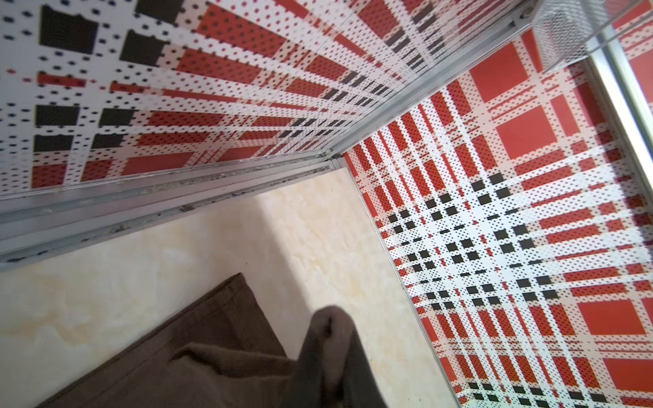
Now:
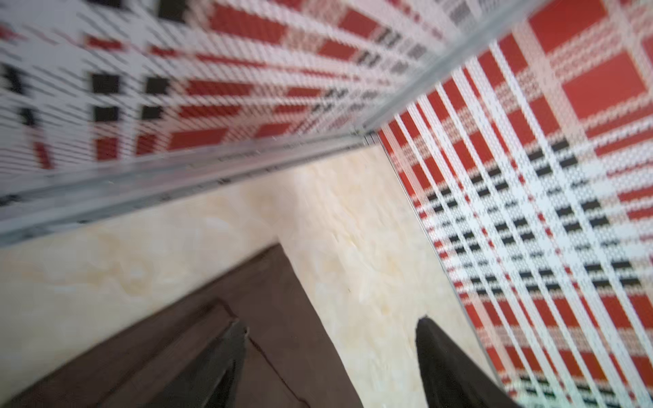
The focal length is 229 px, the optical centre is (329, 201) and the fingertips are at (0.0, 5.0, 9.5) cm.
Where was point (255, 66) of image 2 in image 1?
[225, 100]
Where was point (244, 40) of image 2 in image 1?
[214, 79]
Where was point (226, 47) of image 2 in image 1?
[196, 84]
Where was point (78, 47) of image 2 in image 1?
[29, 83]
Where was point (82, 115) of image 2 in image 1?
[26, 145]
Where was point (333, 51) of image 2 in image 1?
[302, 89]
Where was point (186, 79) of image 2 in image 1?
[149, 110]
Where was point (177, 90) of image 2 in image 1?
[137, 120]
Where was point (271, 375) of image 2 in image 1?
out of view
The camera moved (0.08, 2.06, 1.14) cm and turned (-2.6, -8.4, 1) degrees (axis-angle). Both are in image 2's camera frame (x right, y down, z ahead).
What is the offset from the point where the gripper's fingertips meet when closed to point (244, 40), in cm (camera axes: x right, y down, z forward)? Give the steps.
Match in image 1: (214, 79)
Lens distortion: small
Without the rotation = (214, 79) rotated by (2.6, 8.4, -1) degrees = (249, 75)
Disparity in y = 75 - 40 = 35 px
Pixels from centre = 75 - 201 = -126 px
Depth = (focal length * move down - pixels from centre * move ahead) / disparity = (229 * 2.06 - (-126) * 1.14) / 35 = (471.74 - (-143.64)) / 35 = 615.38 / 35 = 17.6 cm
Right of the camera ~ -6.6 cm
Down from the camera ~ -11.6 cm
From the fingertips = (right, down, depth) - fingertips = (-6.6, -11.6, 17.6) - (0.0, 5.0, 9.5) = (-6.6, -16.6, 8.1) cm
Is that point where the fingertips would close? no
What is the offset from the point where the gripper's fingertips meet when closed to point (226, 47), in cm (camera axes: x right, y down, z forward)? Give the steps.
Match in image 1: (196, 84)
Lens distortion: small
Without the rotation = (196, 84) rotated by (2.6, 8.4, -1) degrees = (233, 81)
Disparity in y = 81 - 47 = 34 px
Pixels from centre = 81 - 201 = -120 px
Depth = (focal length * move down - pixels from centre * move ahead) / disparity = (229 * 2.06 - (-120) * 1.14) / 34 = (471.74 - (-136.8)) / 34 = 608.54 / 34 = 17.9 cm
Right of the camera ~ -8.1 cm
Down from the camera ~ -11.3 cm
From the fingertips = (right, down, depth) - fingertips = (-8.1, -11.3, 17.9) - (0.0, 5.0, 9.5) = (-8.1, -16.3, 8.4) cm
Is that point where the fingertips would close? no
